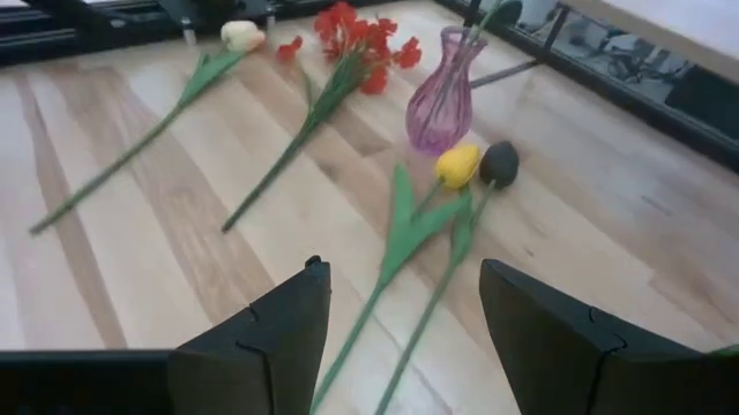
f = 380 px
Going 35 cm along the direction the fingers point: short of the pink vase at [439, 106] still? True or false?
False.
left/right distance from the fingertips to the pink vase at [439, 106]
(Unit: cm) Just the number. Positive means right.
5.3
